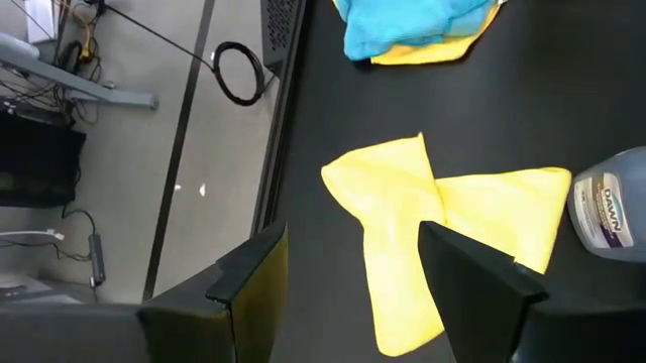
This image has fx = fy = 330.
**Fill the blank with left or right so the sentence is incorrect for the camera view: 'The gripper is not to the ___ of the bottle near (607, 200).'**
left

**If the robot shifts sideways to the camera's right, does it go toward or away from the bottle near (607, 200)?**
toward

